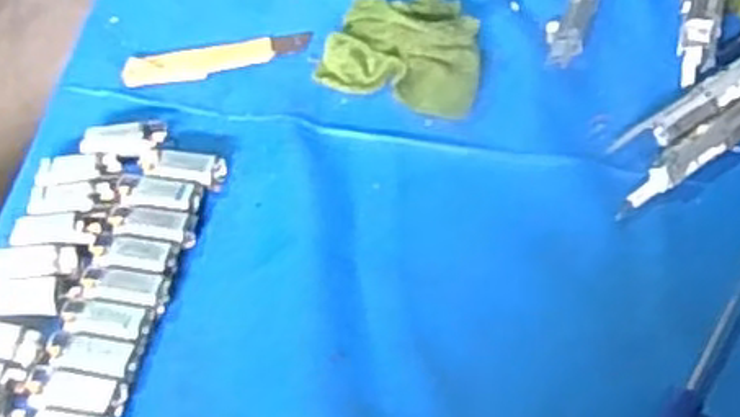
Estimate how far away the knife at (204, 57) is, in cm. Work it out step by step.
Edge pixels: (121, 76), (305, 47)
Physical size across the line of sight ~ 11.9 cm
Size in pixels = sqrt((305 - 121)**2 + (76 - 47)**2) = 186 px
Focal length ~ 1010 px
Distance = focal length * physical size / size in pixels = 1010 * 11.9 / 186 = 64.6 cm
